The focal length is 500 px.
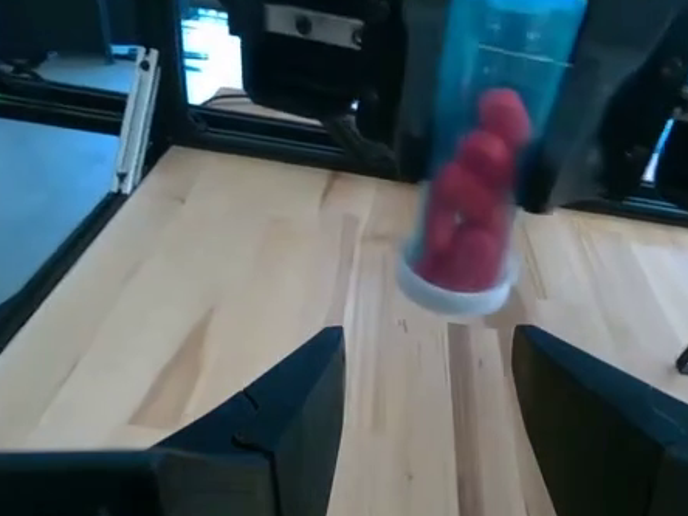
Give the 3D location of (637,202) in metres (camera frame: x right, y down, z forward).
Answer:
(0.366, -0.070, 0.593)

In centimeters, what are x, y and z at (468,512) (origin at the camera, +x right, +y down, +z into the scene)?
(7.7, 15.6, 30.1)

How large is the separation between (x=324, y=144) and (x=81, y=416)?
0.39 m

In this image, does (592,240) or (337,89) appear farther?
(592,240)

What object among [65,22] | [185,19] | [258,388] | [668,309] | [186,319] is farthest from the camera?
[65,22]

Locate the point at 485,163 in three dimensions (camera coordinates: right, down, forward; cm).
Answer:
(2.8, -1.9, 9.7)

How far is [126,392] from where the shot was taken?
0.35 m

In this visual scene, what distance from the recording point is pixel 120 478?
0.04m

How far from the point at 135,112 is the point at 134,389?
307mm

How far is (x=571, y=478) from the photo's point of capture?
3.01 inches

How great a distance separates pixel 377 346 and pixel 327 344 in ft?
1.01

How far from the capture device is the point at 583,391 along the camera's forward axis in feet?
0.23

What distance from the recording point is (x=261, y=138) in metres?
0.60

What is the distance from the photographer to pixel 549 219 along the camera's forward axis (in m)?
0.57

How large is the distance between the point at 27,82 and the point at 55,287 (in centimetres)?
34.6

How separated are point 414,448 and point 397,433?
1.6 cm

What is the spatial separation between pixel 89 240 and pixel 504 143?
17.45 inches

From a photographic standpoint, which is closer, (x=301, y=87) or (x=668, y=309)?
(x=301, y=87)

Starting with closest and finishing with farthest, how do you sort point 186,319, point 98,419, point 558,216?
point 98,419
point 186,319
point 558,216

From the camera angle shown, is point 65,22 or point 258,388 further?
point 65,22

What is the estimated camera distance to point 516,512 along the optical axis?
30.3 cm

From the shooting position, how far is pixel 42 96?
0.62 m

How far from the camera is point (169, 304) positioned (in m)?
0.41
